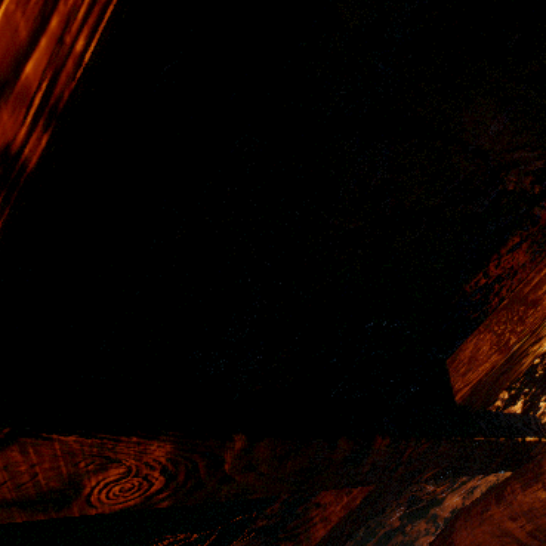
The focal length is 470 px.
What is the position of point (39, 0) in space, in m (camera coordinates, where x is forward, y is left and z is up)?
(0.54, 0.26, 0.31)

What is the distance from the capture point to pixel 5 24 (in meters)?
0.54

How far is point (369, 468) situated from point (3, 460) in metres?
1.13

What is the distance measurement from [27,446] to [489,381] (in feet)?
5.39

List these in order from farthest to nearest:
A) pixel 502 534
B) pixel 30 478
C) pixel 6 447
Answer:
pixel 502 534 → pixel 30 478 → pixel 6 447

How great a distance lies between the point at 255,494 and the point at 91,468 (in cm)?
56

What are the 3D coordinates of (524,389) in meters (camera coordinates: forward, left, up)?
(2.67, -1.46, -0.66)

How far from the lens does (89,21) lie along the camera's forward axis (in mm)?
564

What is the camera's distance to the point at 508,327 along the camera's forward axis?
5.95 feet

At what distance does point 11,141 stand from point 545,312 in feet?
5.84

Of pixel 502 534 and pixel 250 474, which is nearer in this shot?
pixel 250 474

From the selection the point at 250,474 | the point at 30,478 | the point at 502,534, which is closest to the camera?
the point at 30,478

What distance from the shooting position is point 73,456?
1009 millimetres

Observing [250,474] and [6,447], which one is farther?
[250,474]

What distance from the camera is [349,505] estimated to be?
2230mm

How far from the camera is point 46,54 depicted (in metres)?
0.57

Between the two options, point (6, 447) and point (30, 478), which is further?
point (30, 478)

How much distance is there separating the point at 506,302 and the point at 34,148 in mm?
1757

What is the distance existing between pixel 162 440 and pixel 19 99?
756 millimetres

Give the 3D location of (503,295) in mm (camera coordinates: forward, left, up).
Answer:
(2303, -1177, -105)

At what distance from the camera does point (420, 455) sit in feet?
5.83

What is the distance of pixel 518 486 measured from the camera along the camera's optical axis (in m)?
2.18

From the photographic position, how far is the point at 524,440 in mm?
2222
